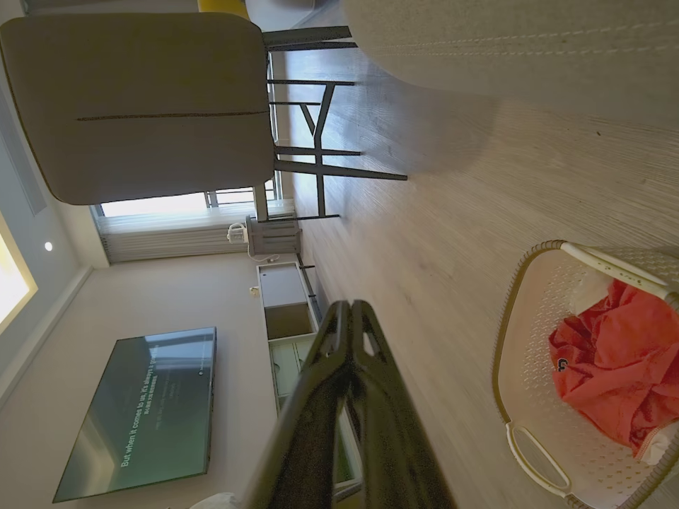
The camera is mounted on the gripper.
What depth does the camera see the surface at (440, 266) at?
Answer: 94.1 centimeters.
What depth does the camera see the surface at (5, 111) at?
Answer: 283.4 centimeters.
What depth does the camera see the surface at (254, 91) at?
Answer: 89.3 centimeters.
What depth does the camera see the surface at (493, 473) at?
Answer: 80.9 centimeters.
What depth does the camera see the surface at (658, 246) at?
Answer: 40.6 centimeters.
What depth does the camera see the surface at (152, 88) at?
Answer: 78.7 centimeters.
